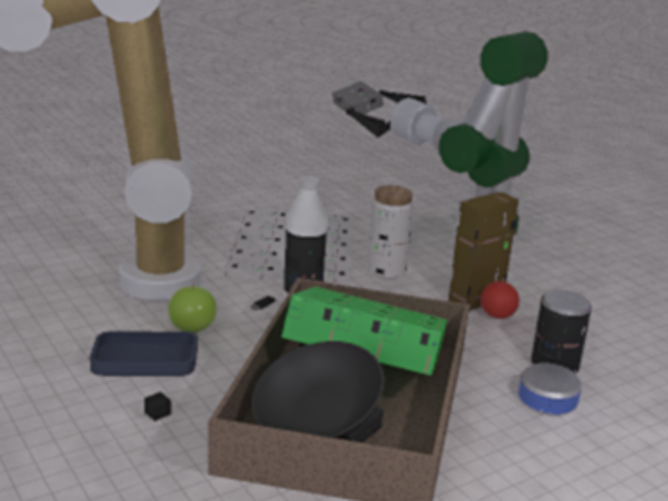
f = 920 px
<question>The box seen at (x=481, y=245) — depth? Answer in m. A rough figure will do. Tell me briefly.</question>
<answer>About 1.4m from the camera.</answer>
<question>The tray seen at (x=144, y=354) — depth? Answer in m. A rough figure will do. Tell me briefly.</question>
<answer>About 1.3m from the camera.</answer>
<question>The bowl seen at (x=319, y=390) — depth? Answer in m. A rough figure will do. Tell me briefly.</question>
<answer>About 1.2m from the camera.</answer>
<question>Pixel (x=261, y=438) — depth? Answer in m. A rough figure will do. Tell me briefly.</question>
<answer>About 1.0m from the camera.</answer>
